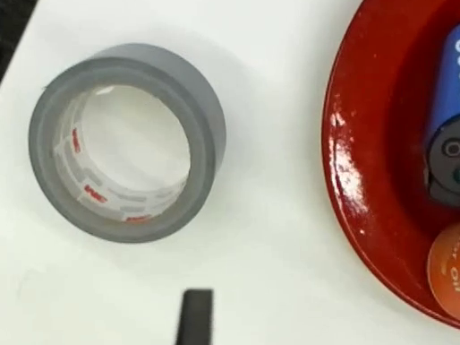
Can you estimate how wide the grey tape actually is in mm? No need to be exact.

110

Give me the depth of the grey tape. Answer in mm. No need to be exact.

374

